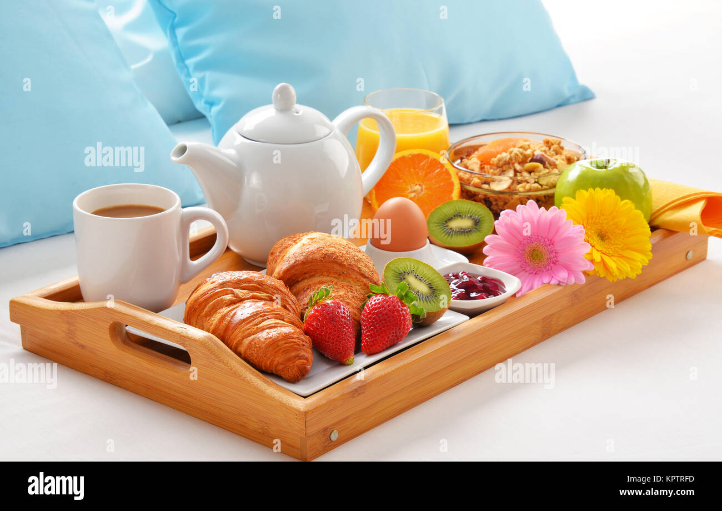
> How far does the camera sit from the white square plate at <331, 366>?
86.4 centimetres or so.
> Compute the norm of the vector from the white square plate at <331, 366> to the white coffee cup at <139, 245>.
Somewhere around 18.0 centimetres.
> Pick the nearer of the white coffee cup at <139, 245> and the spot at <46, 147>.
Going with the white coffee cup at <139, 245>.
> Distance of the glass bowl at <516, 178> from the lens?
About 112.7 centimetres from the camera.
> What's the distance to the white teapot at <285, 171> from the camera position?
101.4 centimetres from the camera.
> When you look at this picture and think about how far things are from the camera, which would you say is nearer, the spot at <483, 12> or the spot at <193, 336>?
Going with the spot at <193, 336>.
